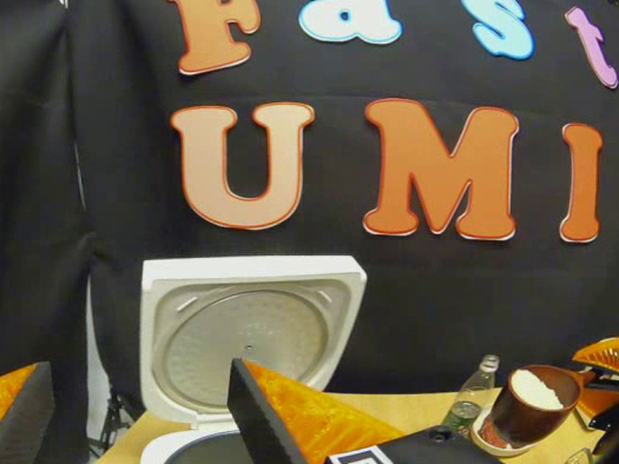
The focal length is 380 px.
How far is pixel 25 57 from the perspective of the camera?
624 mm

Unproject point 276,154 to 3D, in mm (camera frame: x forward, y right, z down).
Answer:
(796, -65, -185)

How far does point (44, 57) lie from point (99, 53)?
160 mm

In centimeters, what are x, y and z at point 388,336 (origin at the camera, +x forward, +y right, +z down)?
(77.4, 18.7, 24.1)

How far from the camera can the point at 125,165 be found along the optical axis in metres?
0.874

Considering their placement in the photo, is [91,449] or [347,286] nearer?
[347,286]

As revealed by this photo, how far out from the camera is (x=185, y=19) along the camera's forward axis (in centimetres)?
77.9

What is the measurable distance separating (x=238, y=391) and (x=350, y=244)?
0.659m

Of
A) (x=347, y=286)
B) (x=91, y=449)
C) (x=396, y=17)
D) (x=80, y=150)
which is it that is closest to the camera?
(x=347, y=286)

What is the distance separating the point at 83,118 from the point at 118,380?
0.932 meters

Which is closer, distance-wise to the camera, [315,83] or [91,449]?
[315,83]

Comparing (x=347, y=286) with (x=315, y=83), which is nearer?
(x=347, y=286)

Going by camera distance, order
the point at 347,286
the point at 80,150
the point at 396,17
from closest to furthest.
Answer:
the point at 347,286
the point at 396,17
the point at 80,150

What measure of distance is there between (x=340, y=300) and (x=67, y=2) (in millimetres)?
1169

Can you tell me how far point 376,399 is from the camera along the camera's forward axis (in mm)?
773

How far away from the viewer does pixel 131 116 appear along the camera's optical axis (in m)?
0.851

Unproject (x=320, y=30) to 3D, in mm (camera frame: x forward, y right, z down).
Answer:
(738, 73, -492)

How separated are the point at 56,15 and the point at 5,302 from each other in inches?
37.01

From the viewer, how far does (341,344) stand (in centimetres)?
42.8

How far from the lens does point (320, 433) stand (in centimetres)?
10.0

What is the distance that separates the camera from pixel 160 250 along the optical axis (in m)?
0.908

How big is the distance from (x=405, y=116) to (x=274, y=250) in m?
0.429

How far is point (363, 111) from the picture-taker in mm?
748
